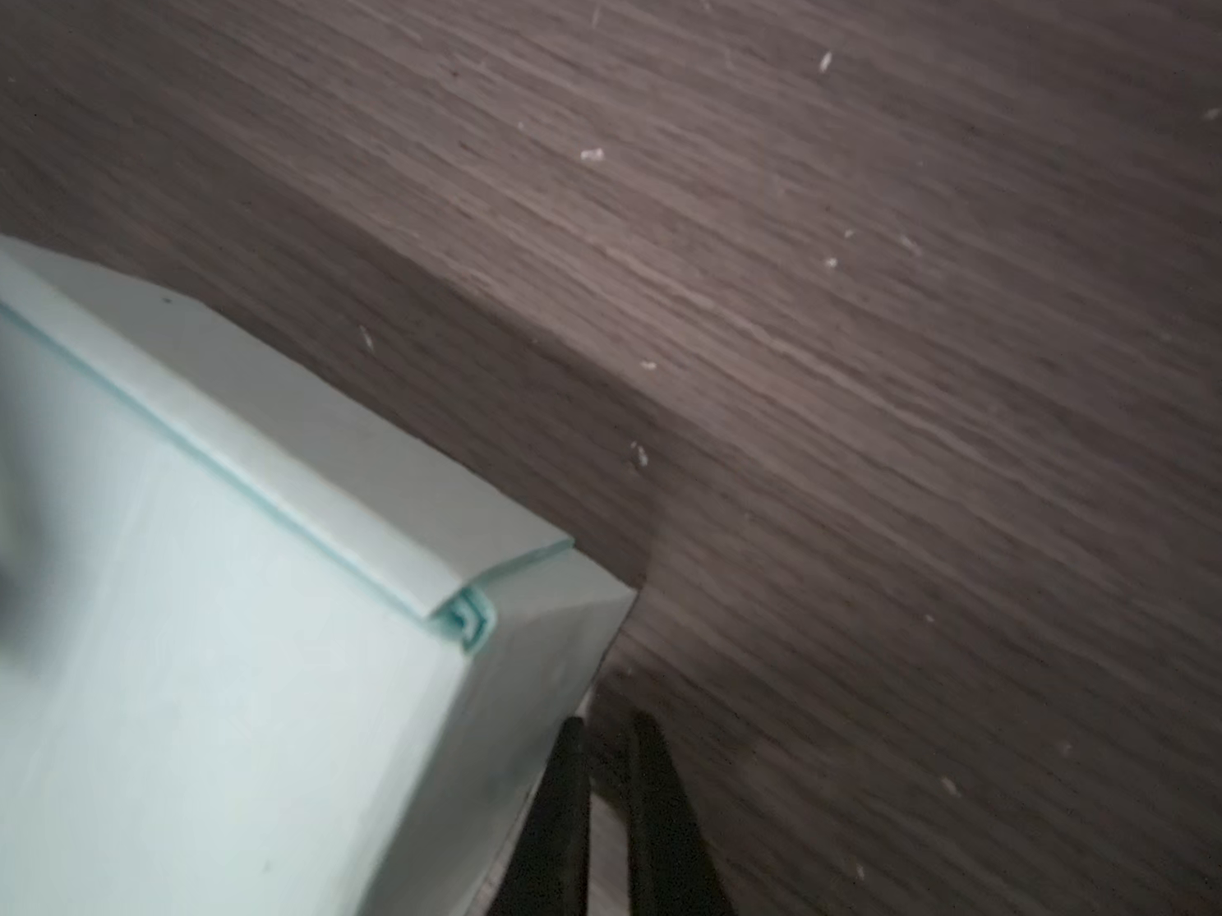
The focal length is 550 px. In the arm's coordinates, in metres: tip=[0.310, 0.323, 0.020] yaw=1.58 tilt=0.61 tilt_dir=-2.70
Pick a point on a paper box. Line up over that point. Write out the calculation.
Paper box: at (232, 651)
Going straight down, the gripper lands at: (604, 743)
Error right in the image ≈ -0.036 m
Error up in the image ≈ 0.022 m
Image right, in the arm's axes = (cos(yaw), sin(yaw)) = (cos(1.58), sin(1.58)) = (-0.009, 1.000)
Image up, in the arm's axes = (-sin(yaw), cos(yaw)) = (-1.000, -0.009)
Move = error right * image right + error up * image up = -0.036 * (-0.009, 1.000) + 0.022 * (-1.000, -0.009) = (-0.022, -0.036) m
Goal = tip + move = (0.310, 0.323) + (-0.022, -0.036) = (0.288, 0.287) m
Distance to move = sqrt((-0.022)^2 + (-0.036)^2) = 0.042 m
Lined up before the move (within 0.02 m)? 0.042 >= 0.02, so no
